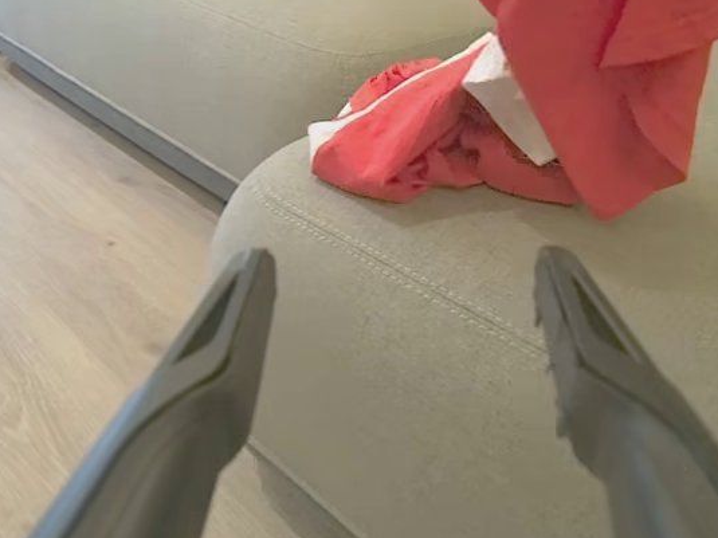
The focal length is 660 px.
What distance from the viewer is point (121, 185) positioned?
113.1cm

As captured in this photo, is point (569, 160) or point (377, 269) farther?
point (377, 269)

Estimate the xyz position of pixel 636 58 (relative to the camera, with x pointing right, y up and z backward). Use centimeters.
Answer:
(14.1, 10.7, -31.4)

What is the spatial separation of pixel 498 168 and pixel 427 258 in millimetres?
78

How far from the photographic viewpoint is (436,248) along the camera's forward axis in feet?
1.375

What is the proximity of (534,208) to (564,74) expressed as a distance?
0.116 metres

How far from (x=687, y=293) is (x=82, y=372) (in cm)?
67.3

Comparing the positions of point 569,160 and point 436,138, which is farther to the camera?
point 436,138

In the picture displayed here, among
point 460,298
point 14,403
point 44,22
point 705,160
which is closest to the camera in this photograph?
point 460,298

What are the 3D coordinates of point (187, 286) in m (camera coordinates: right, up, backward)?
(-0.233, -0.021, -0.929)

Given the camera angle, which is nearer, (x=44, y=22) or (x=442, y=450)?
(x=442, y=450)

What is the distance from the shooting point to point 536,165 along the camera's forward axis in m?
0.423

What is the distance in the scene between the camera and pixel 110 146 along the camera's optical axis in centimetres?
123.9

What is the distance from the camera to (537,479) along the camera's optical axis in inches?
14.59

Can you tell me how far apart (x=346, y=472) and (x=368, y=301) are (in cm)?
14.3

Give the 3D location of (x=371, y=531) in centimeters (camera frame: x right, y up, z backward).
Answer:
(0.9, -19.0, -50.2)

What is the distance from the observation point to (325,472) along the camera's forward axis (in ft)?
1.693

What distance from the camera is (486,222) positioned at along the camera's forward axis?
0.424 metres

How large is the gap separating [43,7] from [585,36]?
3.772ft

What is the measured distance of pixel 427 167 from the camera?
0.437 metres

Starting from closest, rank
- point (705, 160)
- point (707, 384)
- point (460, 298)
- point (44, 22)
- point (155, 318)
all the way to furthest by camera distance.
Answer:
point (707, 384), point (460, 298), point (705, 160), point (155, 318), point (44, 22)

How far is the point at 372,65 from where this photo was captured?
2.500 ft

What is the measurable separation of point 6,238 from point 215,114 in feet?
1.207
